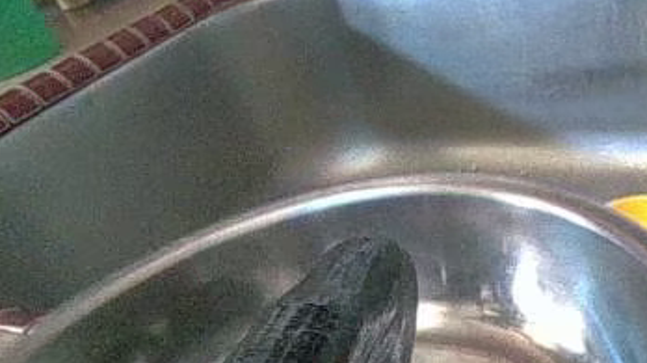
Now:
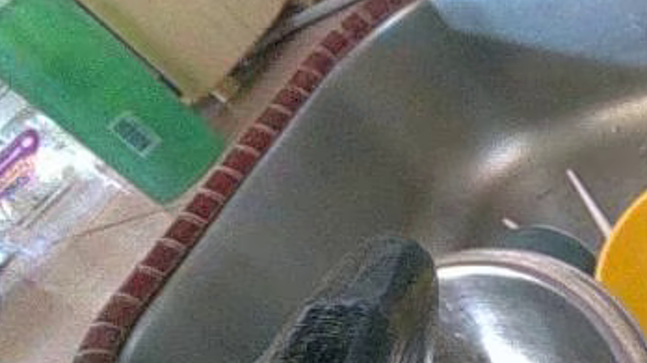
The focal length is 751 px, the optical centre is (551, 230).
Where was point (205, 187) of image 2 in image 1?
[24, 85]
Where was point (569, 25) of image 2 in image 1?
[463, 56]
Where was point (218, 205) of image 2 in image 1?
[35, 109]
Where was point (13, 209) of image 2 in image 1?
out of view
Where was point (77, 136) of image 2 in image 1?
out of view
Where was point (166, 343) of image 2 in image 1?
out of view
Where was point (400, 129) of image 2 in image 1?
[258, 100]
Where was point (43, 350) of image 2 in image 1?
out of view
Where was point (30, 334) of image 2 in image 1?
out of view
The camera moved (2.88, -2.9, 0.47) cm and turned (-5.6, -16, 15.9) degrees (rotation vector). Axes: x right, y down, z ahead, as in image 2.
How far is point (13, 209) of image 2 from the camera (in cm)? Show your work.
Same point in image 1: out of view, so can't triangulate
Estimated depth ≈ 61.2 cm
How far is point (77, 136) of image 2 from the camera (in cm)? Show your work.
Same point in image 1: out of view, so can't triangulate
Estimated depth ≈ 43.6 cm
